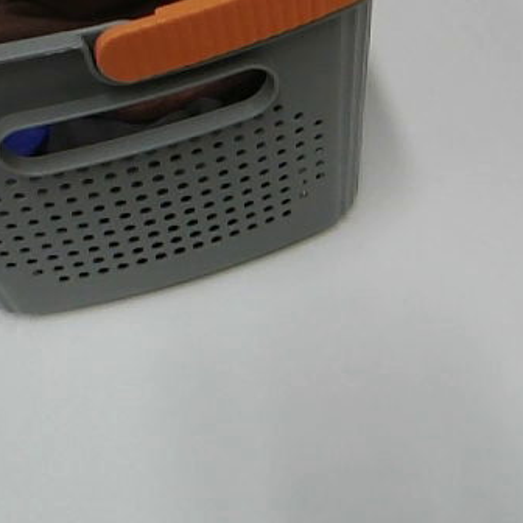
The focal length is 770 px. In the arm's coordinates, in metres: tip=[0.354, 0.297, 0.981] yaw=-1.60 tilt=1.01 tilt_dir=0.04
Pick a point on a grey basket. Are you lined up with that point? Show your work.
Grey basket: pixel (173, 204)
Going straight down, the gripper lands: below the image
Gap right in the image ≈ -0.059 m
Gap up in the image ≈ 0.176 m
Image right, in the arm's axes = (cos(yaw), sin(yaw)) = (cos(-1.60), sin(-1.60)) = (-0.029, -1.000)
Image up, in the arm's axes = (-sin(yaw), cos(yaw)) = (1.000, -0.029)
Move = gap right · image right + gap up · image up = -0.059 · (-0.029, -1.000) + 0.176 · (1.000, -0.029) = (0.178, 0.054) m
Target = tip + move = (0.354, 0.297) + (0.178, 0.054) = (0.532, 0.351) m
Length of the move = √(0.178² + 0.054²) = 0.186 m
Lined up (within 0.02 m)? 0.186 ≥ 0.02, so no
